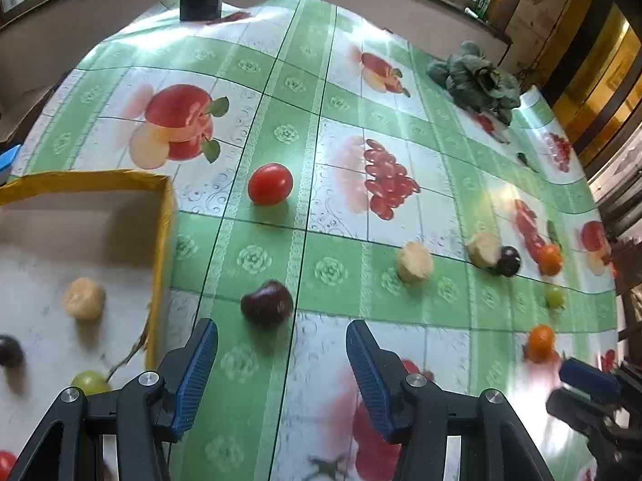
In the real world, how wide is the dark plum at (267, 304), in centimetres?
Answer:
2.9 centimetres or so.
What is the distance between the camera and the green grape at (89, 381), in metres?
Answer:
I'd say 0.117 metres.
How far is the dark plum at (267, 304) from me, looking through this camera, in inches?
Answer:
The camera is 6.1 inches from the dark plum at (267, 304).
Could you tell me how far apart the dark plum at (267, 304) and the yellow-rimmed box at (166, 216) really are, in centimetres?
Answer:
About 7.3 centimetres.
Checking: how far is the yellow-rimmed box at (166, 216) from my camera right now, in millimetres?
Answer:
Depth: 140 millimetres.
